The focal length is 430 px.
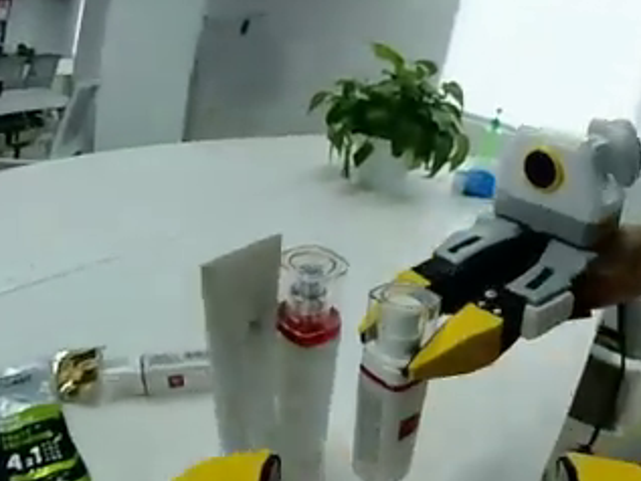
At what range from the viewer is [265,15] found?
3.20m

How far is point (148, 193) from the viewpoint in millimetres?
816

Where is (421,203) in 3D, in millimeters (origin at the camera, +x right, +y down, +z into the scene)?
(243, -92, 1015)

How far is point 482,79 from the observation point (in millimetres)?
2276

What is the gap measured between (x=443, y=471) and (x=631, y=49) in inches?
94.28

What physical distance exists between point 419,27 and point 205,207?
2252 millimetres

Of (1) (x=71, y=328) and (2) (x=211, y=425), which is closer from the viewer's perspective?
(2) (x=211, y=425)

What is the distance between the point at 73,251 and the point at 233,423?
0.46 metres

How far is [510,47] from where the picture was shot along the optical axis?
212.7 centimetres

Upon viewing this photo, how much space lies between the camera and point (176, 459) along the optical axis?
289 mm

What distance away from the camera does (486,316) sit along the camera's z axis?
0.19 metres

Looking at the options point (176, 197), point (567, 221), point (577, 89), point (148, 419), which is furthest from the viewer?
point (577, 89)

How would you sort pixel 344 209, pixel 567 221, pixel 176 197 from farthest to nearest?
pixel 344 209 > pixel 176 197 > pixel 567 221

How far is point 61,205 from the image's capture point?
2.310ft

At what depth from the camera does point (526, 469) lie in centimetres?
30.2

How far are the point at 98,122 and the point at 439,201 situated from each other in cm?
254.2

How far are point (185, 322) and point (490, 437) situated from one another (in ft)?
1.11

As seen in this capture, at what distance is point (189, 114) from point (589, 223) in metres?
4.25

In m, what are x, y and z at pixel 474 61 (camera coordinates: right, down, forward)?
(0.866, -1.089, 2.283)

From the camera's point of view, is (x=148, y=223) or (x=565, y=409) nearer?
(x=565, y=409)

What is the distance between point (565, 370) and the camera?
44.2 centimetres

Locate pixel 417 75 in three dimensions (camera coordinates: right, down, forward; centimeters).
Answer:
(24.4, -44.8, 107.5)

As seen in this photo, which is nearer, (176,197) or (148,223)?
(148,223)
